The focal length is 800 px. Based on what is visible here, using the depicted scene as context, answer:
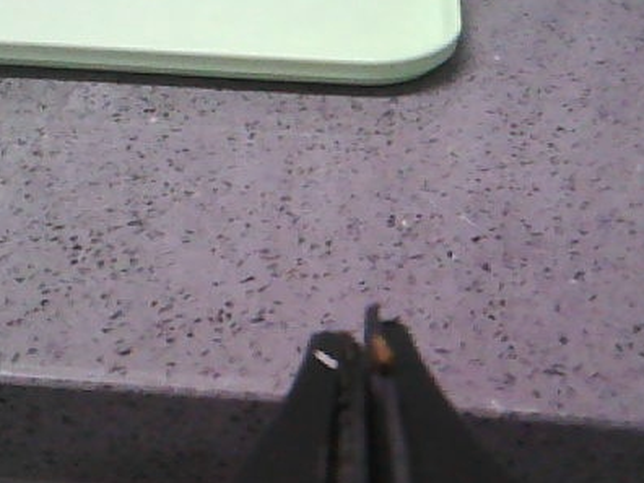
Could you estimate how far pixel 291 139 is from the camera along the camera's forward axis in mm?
253

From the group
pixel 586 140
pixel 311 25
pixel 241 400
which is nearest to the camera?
pixel 241 400

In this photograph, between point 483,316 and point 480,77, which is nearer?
point 483,316

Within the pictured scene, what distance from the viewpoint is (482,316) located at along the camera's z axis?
0.195 meters

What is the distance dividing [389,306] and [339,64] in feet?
0.336

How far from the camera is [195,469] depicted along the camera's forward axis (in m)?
0.192

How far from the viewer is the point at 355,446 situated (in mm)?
91

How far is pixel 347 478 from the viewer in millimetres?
83

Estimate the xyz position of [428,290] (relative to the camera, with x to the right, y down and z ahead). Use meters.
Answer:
(0.027, 0.012, 0.201)

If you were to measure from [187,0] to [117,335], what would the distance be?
0.598 feet

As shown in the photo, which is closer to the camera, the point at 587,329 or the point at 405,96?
the point at 587,329

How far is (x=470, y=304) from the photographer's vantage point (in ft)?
0.648

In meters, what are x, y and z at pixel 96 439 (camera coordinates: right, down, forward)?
(-0.051, 0.044, 0.189)

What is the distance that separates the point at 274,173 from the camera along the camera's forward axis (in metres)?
0.239

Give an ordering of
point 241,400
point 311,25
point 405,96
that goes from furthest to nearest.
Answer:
point 311,25 > point 405,96 > point 241,400

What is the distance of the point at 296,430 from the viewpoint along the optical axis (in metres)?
0.087

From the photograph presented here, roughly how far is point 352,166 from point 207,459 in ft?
0.313

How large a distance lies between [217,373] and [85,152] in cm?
10.0

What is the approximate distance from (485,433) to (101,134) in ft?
0.497

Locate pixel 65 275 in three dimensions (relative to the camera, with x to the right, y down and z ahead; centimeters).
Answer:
(-6.4, 0.8, 20.6)

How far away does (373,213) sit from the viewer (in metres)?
0.224

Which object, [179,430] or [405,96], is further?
[405,96]

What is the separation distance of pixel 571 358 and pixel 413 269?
0.146ft
